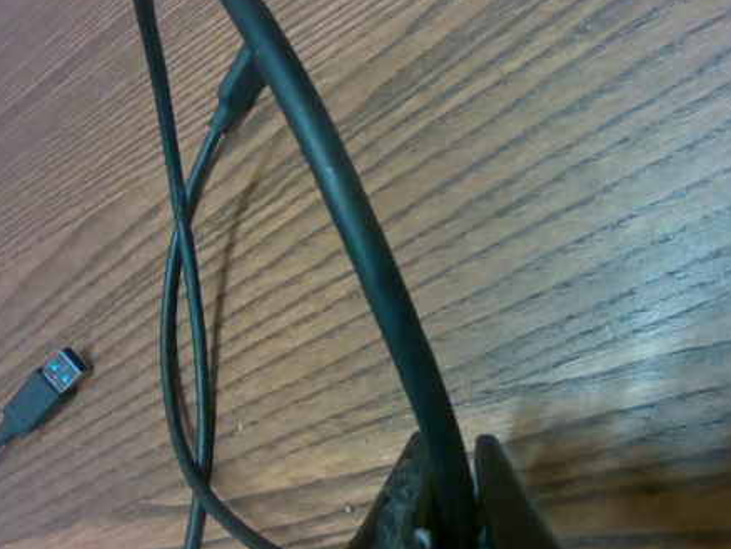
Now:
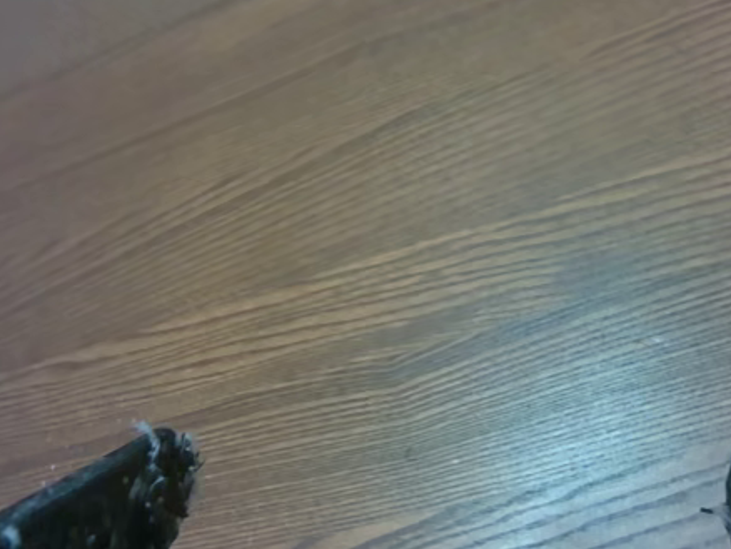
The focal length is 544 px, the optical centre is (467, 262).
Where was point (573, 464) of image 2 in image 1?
out of view
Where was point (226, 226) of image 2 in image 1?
[282, 232]
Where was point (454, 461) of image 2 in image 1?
out of view
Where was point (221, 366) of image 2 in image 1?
out of view
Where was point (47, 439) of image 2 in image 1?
out of view
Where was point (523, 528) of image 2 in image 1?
out of view
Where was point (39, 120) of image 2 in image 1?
out of view
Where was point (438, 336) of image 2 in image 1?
out of view
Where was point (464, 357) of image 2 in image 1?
out of view
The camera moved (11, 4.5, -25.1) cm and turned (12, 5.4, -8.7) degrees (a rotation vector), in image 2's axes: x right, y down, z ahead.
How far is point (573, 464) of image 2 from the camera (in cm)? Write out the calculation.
Match in image 1: out of view, so can't triangulate
Depth by eye ≈ 27.5 cm
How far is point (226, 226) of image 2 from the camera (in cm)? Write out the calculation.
Match in image 1: (282, 232)
Lens distortion: small
Without the rotation = (282, 232) rotated by (-12, -5.4, 8.7) degrees = (220, 314)
Shift in y = 314 - 226 = 88 px
Pixels from centre = 314 - 262 = 52 px
Depth = (focal length * move down - pixels from centre * move ahead) / shift = (544 * 4.5 - 52 * (-25.1)) / 88 = (2448 - (-1305.2)) / 88 = 3753.2 / 88 = 42.6 cm
